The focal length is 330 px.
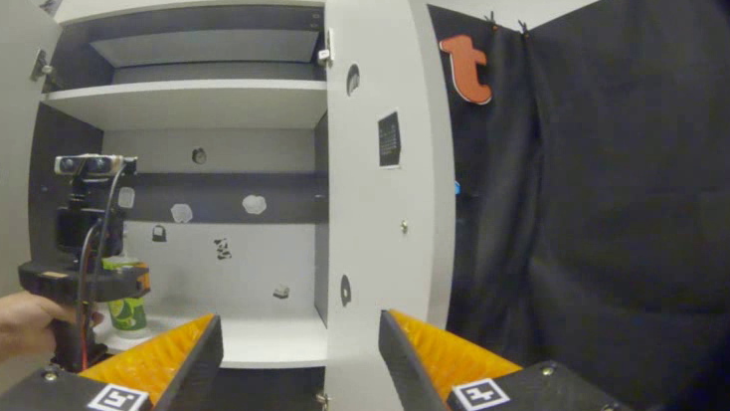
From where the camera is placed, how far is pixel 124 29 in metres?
0.355

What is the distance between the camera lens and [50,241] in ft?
1.079

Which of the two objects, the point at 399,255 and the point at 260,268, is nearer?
the point at 399,255

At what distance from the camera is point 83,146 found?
436 mm

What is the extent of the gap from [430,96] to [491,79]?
3.158 ft

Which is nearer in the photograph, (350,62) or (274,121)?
(350,62)

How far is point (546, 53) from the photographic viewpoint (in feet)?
3.048

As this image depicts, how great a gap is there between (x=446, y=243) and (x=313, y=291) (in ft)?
1.907

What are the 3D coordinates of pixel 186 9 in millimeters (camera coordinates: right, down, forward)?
(-261, -351, 351)

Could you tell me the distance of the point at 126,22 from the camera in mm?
334

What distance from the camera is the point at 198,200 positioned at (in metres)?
0.613

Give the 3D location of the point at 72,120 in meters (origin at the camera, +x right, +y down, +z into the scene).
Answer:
(-0.526, -0.172, 0.379)

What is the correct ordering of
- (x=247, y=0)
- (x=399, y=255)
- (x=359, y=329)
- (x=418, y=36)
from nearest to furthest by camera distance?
(x=418, y=36)
(x=399, y=255)
(x=359, y=329)
(x=247, y=0)

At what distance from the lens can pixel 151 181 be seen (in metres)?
0.576

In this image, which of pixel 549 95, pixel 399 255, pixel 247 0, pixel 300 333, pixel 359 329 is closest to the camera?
pixel 399 255

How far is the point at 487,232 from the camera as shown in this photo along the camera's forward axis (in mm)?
952

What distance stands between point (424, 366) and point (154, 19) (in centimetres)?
60.1

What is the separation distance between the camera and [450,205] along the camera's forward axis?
7.00 inches

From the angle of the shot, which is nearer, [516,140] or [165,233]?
[165,233]

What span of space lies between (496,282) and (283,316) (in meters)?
0.710

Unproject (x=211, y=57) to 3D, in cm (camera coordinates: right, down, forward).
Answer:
(-31.9, -36.7, 56.1)

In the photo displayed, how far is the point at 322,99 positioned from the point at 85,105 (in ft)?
1.333

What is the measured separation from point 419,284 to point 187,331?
132 mm
